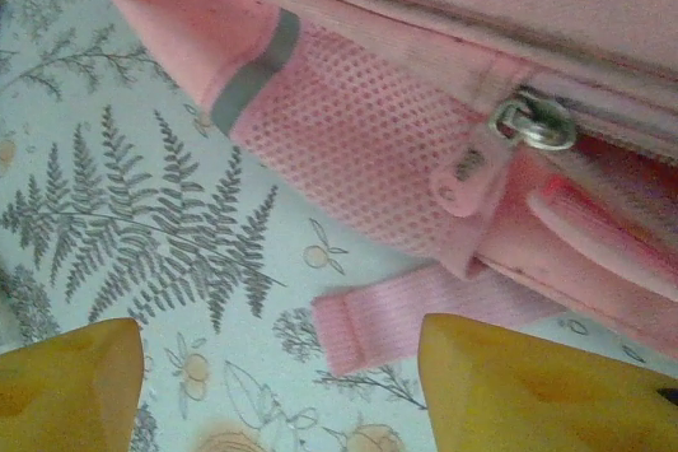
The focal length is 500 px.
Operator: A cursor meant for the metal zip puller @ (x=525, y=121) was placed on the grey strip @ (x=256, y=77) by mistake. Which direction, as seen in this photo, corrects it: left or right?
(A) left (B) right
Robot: B
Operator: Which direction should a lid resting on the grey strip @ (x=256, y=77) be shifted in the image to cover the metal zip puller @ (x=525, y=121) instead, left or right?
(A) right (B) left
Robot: A
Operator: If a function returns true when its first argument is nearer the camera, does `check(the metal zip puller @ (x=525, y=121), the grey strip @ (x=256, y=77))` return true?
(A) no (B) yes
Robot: B
